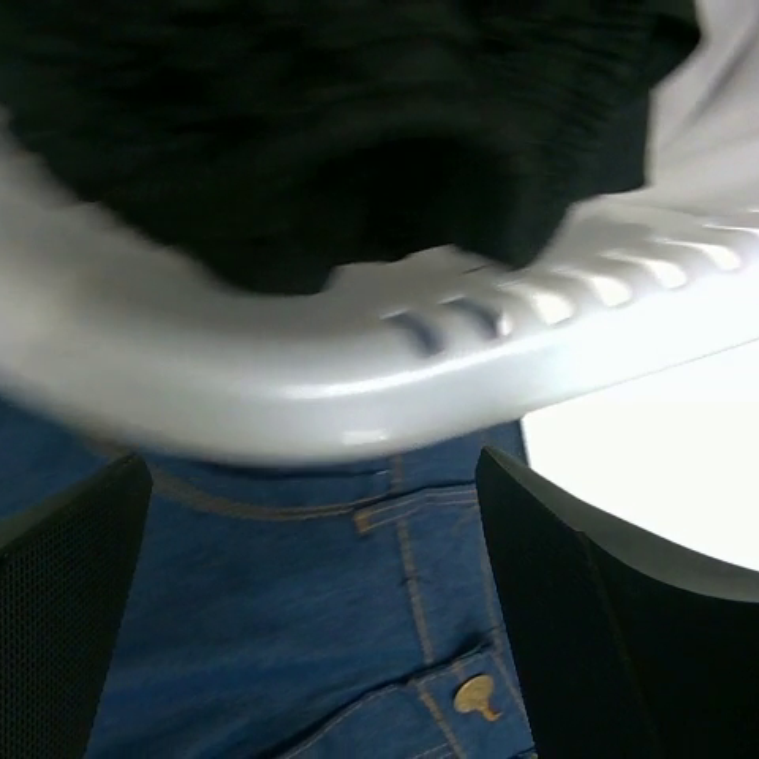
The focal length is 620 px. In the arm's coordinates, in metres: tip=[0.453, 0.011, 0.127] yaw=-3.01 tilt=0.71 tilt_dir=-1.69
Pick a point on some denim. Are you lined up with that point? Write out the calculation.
Denim: at (282, 633)
Where the gripper would land, going straight down: (265, 386)
Offset right in the picture ≈ 0.004 m
Offset up in the picture ≈ -0.110 m
Picture right, in the arm's axes = (cos(yaw), sin(yaw)) = (cos(-3.01), sin(-3.01)) = (-0.991, -0.131)
Picture up, in the arm's axes = (-sin(yaw), cos(yaw)) = (0.131, -0.991)
Move = offset right × picture right + offset up × picture up = 0.004 × (-0.991, -0.131) + (-0.110) × (0.131, -0.991) = (-0.018, 0.108) m
New position = tip + move = (0.453, 0.011) + (-0.018, 0.108) = (0.435, 0.119) m
Distance to move = √((-0.018)² + 0.108²) = 0.109 m
Lined up (within 0.02 m)? 0.109 ≥ 0.02, so no
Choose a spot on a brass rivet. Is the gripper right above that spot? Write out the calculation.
Brass rivet: at (475, 694)
Where the gripper would land, going straight down: (265, 386)
Offset right in the picture ≈ 0.096 m
Offset up in the picture ≈ -0.157 m
Picture right, in the arm's axes = (cos(yaw), sin(yaw)) = (cos(-3.01), sin(-3.01)) = (-0.991, -0.131)
Picture up, in the arm's axes = (-sin(yaw), cos(yaw)) = (0.131, -0.991)
Move = offset right × picture right + offset up × picture up = 0.096 × (-0.991, -0.131) + (-0.157) × (0.131, -0.991) = (-0.116, 0.143) m
New position = tip + move = (0.453, 0.011) + (-0.116, 0.143) = (0.337, 0.154) m
Distance to move = √((-0.116)² + 0.143²) = 0.184 m
Lined up (within 0.02 m)? 0.184 ≥ 0.02, so no
